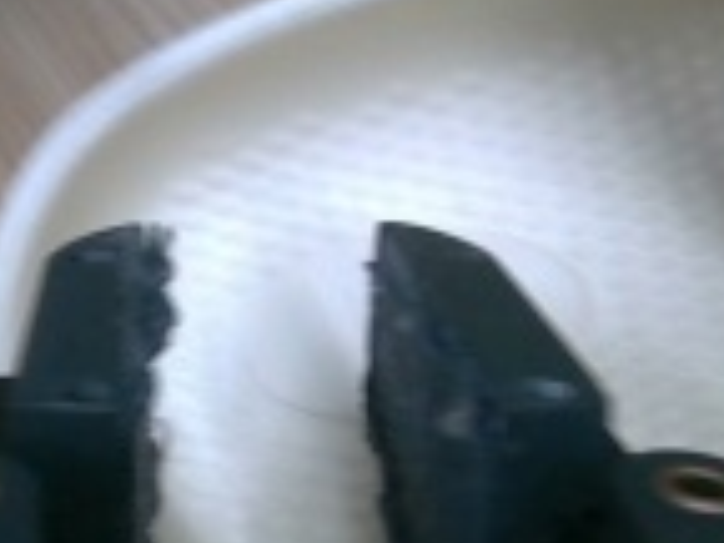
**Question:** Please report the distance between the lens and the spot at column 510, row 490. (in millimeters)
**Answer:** 75

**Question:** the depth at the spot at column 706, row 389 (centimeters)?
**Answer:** 14.0

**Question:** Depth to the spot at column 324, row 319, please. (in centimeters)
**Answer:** 14.2

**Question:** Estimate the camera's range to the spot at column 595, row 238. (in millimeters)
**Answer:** 152

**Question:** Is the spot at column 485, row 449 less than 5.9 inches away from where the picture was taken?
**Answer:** Yep

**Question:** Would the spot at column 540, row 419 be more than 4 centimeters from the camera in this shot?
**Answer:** Yep

